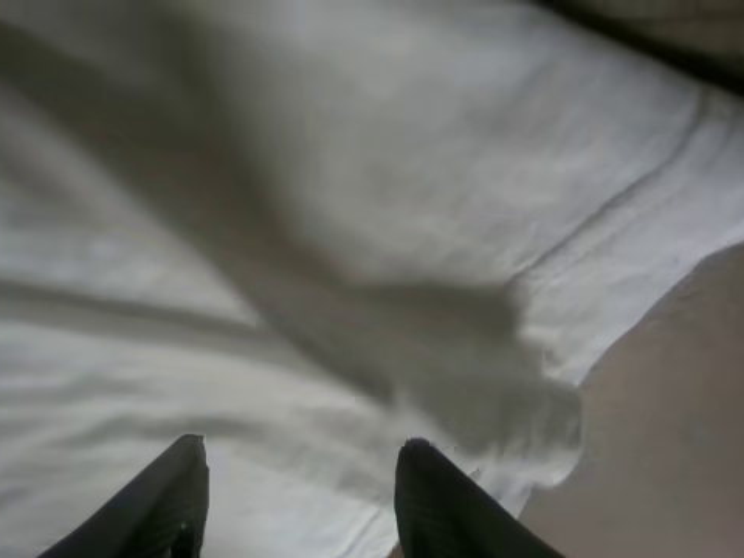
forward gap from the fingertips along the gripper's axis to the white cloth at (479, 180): 3 cm
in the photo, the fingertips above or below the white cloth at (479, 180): Below
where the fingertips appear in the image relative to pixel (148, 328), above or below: Below
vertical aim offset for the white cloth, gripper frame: 5 cm up
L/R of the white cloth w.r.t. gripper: Right
